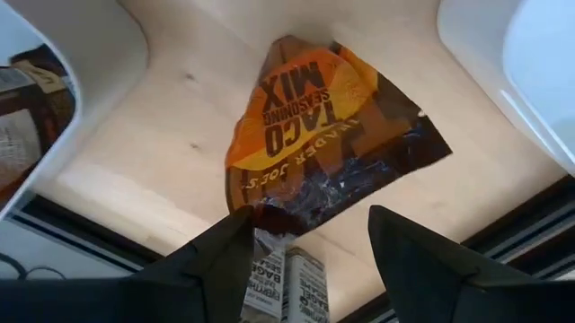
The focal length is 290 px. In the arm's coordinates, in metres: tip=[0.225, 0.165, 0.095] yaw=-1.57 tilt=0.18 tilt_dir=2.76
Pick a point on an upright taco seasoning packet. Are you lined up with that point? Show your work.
Upright taco seasoning packet: at (323, 143)
Going straight down, the gripper lands at: (315, 119)
Offset right in the picture ≈ 0.001 m
Offset up in the picture ≈ 0.026 m, ignoring height (the point only appears below the landing spot because of the viewpoint)
Picture right, in the arm's axes = (cos(yaw), sin(yaw)) = (cos(-1.57), sin(-1.57)) = (0.001, -1.000)
Picture up, in the arm's axes = (-sin(yaw), cos(yaw)) = (1.000, 0.001)
Move = offset right · picture right + offset up · picture up = 0.001 · (0.001, -1.000) + 0.026 · (1.000, 0.001) = (0.026, -0.001) m
New position = tip + move = (0.225, 0.165) + (0.026, -0.001) = (0.251, 0.164) m
Length of the move = √(0.026² + (-0.001)²) = 0.026 m
Lined up (within 0.02 m)? 0.026 ≥ 0.02, so no
